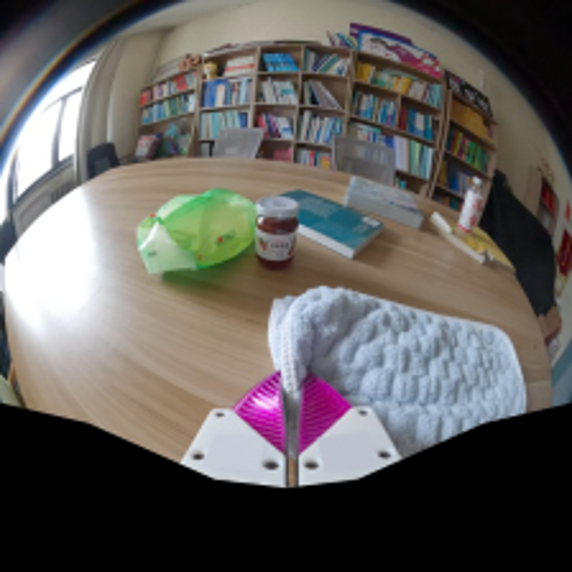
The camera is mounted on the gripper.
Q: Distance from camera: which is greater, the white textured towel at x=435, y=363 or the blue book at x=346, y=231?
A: blue book
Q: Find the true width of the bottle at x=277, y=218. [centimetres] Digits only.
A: 5.0
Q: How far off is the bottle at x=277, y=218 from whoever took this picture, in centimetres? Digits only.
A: 27.2
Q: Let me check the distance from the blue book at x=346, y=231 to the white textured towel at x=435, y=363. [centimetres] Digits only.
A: 28.5
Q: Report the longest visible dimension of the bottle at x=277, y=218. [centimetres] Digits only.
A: 9.5
